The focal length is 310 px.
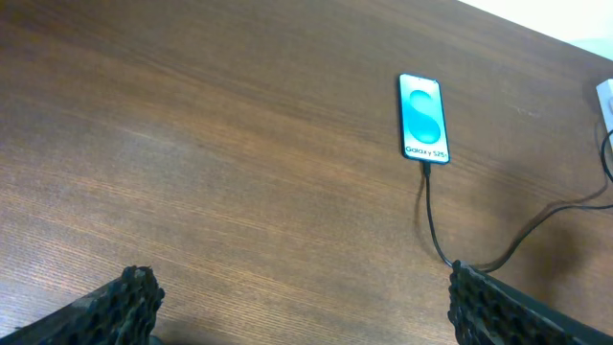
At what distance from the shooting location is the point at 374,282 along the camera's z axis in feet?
1.244

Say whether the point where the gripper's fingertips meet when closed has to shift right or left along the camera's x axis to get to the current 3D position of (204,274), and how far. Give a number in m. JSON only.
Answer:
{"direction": "left", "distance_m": 0.111}

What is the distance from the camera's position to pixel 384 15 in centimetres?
57.6

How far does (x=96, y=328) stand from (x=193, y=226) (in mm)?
298

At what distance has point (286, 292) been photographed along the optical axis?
1.152 feet

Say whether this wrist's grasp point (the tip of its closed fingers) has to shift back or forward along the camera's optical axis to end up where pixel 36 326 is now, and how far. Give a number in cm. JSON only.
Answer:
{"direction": "back", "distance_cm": 3.6}

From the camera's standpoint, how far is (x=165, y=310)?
1.039ft

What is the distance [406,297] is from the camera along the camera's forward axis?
38.1cm

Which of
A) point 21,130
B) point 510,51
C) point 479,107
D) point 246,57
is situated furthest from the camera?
point 510,51

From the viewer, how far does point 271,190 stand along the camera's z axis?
393 millimetres

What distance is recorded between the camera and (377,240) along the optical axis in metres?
0.401

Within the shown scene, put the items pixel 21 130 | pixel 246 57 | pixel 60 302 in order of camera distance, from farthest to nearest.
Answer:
pixel 246 57
pixel 21 130
pixel 60 302

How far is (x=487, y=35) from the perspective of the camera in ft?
2.053

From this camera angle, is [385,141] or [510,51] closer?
[385,141]

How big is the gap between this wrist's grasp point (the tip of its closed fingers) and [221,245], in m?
0.280

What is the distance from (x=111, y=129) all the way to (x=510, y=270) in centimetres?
55.7

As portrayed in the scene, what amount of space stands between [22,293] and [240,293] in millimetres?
206

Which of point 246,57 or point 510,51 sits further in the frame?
point 510,51

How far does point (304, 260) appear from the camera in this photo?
1.212 ft

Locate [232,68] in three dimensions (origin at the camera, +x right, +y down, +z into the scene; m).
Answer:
(-0.109, -0.152, 0.452)

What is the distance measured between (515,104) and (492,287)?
24.15 inches

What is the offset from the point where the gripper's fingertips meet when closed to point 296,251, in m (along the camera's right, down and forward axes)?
(-0.012, 0.060, 0.276)

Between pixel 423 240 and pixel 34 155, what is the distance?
0.481m

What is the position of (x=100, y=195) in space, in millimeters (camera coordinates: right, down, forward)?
(-232, 24, 345)

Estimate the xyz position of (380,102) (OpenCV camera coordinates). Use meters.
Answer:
(0.116, -0.113, 0.493)

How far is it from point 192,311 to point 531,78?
2.334ft
